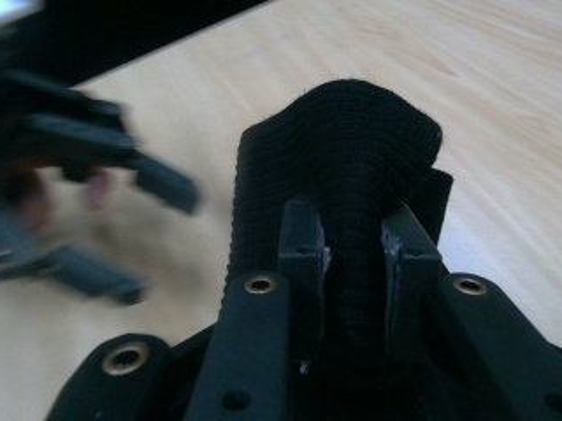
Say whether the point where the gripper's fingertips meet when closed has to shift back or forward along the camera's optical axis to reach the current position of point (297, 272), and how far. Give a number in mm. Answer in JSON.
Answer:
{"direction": "back", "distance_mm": 35}

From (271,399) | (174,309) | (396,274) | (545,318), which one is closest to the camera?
(271,399)

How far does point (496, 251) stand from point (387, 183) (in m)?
0.150

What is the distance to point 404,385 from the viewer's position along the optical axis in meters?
0.084

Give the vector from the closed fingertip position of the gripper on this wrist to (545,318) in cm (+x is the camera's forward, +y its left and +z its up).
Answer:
(7.0, -11.6, -4.6)

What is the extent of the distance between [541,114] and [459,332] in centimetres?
26.4

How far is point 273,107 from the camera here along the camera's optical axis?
1.049 ft

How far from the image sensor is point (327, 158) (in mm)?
99

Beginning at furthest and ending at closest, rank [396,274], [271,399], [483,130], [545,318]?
[483,130] → [545,318] → [396,274] → [271,399]

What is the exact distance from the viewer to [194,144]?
1.032 feet

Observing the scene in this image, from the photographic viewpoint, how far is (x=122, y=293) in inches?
6.91

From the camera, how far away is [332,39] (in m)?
0.360

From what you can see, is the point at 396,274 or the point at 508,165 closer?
the point at 396,274

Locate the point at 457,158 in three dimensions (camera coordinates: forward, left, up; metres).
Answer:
(0.250, -0.119, 0.035)

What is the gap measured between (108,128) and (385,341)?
0.185 m

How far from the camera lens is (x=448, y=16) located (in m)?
0.342

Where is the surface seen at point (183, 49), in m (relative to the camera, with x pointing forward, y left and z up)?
(0.403, 0.101, 0.168)

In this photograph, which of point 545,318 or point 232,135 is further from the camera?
point 232,135

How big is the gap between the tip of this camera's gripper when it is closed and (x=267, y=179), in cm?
2.7

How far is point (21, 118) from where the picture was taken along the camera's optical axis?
0.188m

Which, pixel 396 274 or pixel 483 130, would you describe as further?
pixel 483 130

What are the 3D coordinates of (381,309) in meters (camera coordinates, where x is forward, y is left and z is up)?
(0.085, -0.023, -0.022)

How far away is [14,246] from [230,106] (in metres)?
0.211

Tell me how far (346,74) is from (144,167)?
19.7 centimetres

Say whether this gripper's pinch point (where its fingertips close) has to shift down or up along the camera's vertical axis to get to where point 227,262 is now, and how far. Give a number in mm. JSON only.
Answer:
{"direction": "down", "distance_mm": 24}

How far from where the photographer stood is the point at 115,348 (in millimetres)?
63
